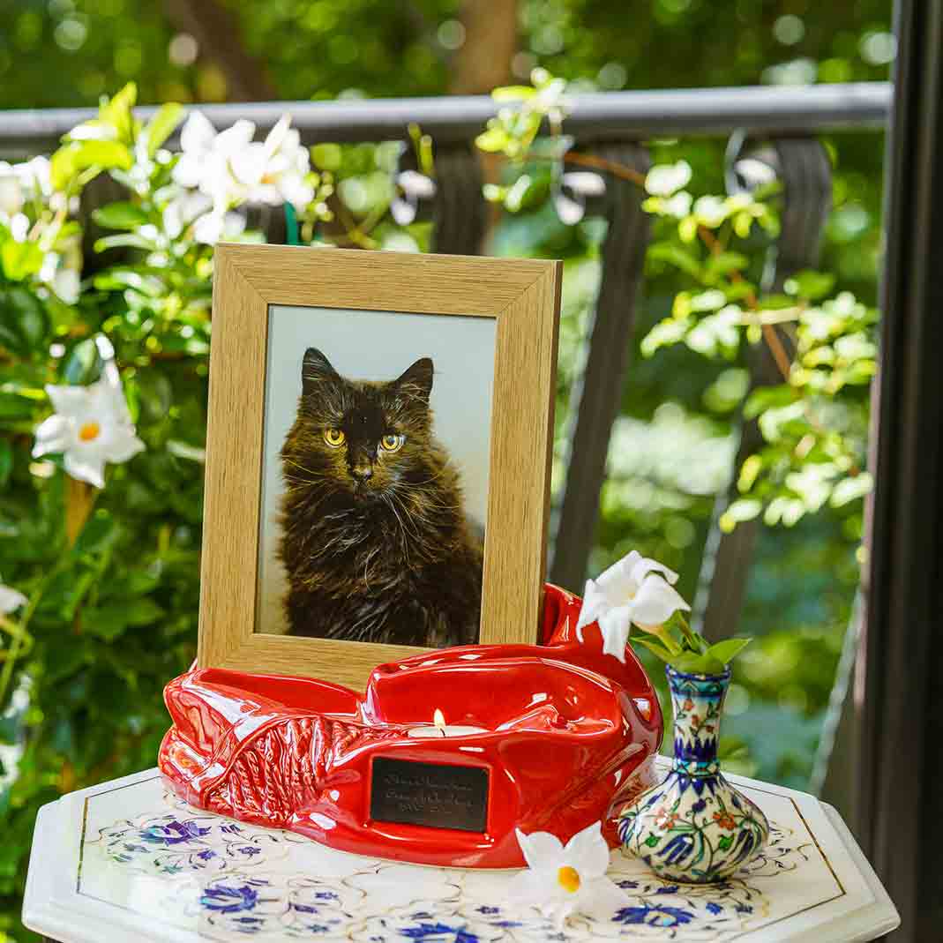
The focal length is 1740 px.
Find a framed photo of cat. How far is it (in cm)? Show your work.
Pixel: (374, 455)
Edge pixels: (325, 678), (420, 256)
Apparent span = √((420 − 325)² + (678 − 256)²) = 433 px
Physical span ≈ 23.3 cm
Depth = focal length × physical span ÷ apparent span = 1740 × 23.3 ÷ 433 = 93.6 cm
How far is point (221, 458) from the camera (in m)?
0.954
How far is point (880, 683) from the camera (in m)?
1.214
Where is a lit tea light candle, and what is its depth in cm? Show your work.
Pixel: (445, 728)
Edge pixels: (412, 728), (487, 731)
Apparent span = √((487 − 412)² + (731 − 728)²) = 75 px
Physical span ≈ 3.8 cm
Depth = focal length × physical span ÷ apparent span = 1740 × 3.8 ÷ 75 = 88.2 cm
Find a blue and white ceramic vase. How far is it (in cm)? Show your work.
Pixel: (694, 797)
Edge pixels: (692, 883), (698, 675)
Apparent span = √((698 − 692)² + (883 − 675)²) = 208 px
Physical span ≈ 10.0 cm
Depth = focal length × physical span ÷ apparent span = 1740 × 10.0 ÷ 208 = 83.7 cm
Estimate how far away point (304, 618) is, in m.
0.954
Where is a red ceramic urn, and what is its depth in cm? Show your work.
Pixel: (412, 766)
Edge pixels: (160, 762), (661, 732)
Apparent span = √((661 − 160)² + (762 − 732)²) = 502 px
Physical span ≈ 25.5 cm
Depth = focal length × physical span ÷ apparent span = 1740 × 25.5 ÷ 502 = 88.4 cm
